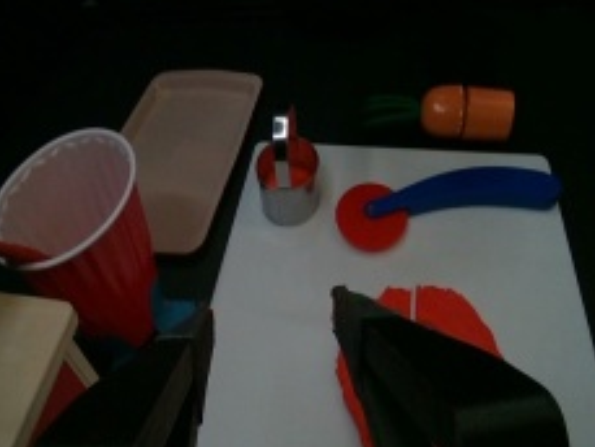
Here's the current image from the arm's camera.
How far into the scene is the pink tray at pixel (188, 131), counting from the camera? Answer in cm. 40.7 cm
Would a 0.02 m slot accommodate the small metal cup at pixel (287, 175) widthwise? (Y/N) N
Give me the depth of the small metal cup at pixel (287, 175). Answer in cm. 29.6 cm
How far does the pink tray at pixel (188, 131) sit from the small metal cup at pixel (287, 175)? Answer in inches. 6.0 in
